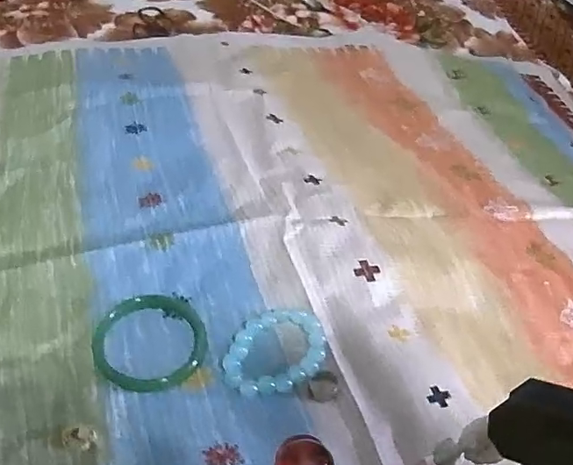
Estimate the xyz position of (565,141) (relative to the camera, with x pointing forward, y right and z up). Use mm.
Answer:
(724, 406, 156)

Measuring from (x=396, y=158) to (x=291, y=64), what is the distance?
0.760ft

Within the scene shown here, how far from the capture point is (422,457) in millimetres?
290

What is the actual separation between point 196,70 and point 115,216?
28.6cm

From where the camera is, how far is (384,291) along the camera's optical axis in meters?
0.391

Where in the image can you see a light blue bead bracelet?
(277, 353)

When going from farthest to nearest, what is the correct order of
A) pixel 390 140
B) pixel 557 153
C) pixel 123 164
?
pixel 557 153 > pixel 390 140 > pixel 123 164

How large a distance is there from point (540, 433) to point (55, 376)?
274mm

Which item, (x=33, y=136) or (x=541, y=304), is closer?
(x=541, y=304)

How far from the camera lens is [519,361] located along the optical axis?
14.41 inches

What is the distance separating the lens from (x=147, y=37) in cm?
71.1

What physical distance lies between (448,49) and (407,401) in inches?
28.06

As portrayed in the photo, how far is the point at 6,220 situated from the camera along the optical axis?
1.300 ft

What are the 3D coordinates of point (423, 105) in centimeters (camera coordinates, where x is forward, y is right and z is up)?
(67.9, 17.3, 17.1)

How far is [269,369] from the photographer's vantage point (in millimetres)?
325

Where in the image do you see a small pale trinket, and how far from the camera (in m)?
[78, 439], 0.266 m

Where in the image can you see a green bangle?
(149,343)

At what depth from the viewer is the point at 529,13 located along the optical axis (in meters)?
1.018

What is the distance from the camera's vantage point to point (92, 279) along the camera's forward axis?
1.190ft

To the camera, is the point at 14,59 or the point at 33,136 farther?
the point at 14,59

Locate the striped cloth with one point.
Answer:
[468,212]

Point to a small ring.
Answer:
[320,390]
